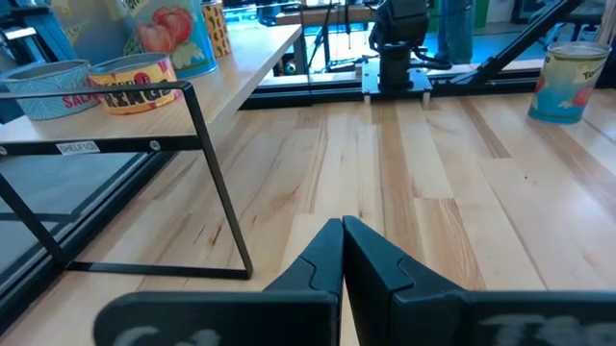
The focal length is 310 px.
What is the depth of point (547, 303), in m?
0.035
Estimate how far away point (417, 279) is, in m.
0.063
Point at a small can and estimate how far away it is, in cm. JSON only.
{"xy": [45, 77], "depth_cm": 25.9}
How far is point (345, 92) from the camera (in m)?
0.590
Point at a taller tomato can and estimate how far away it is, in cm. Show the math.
Pixel: (167, 23)
Edges: (141, 43), (205, 26)
Size in pixels = √((205 − 141)² + (43 − 26)²) = 66 px
True size ≈ 6.2 cm
Distance from the camera = focal length × true size ÷ size in pixels = 310 × 6.2 ÷ 66 = 29.1 cm
